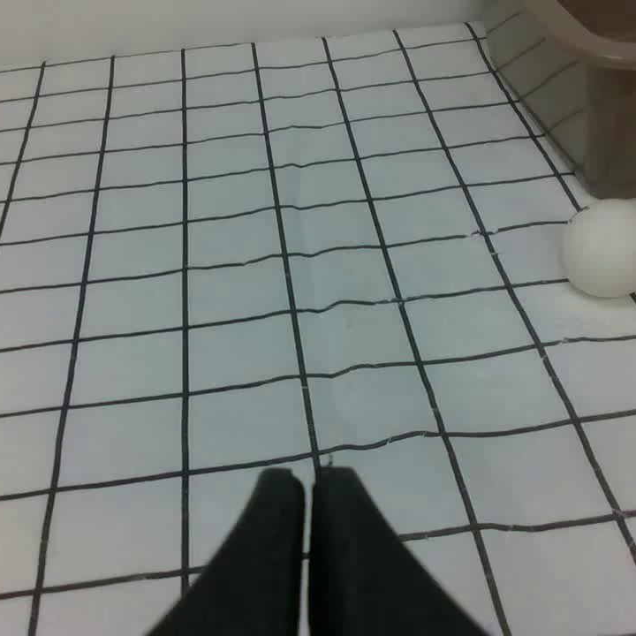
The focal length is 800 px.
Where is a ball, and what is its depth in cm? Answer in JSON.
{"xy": [609, 237], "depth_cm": 31.6}
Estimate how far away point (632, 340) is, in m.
0.31
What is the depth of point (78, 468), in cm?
29.2
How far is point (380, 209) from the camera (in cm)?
39.1
